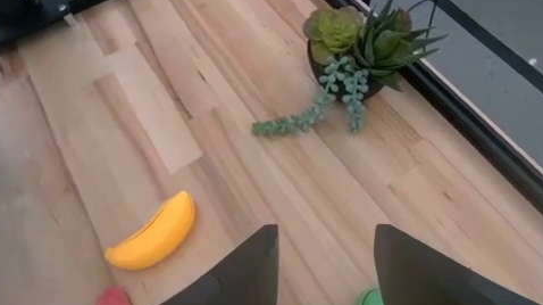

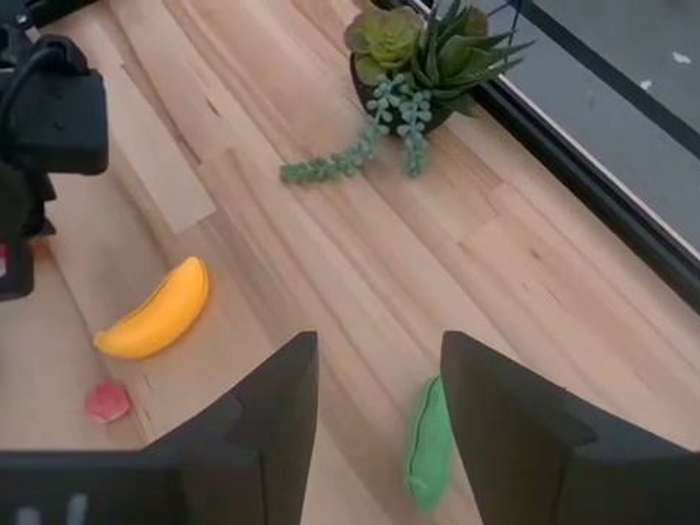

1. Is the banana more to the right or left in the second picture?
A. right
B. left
B
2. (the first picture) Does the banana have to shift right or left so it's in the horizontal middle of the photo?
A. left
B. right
B
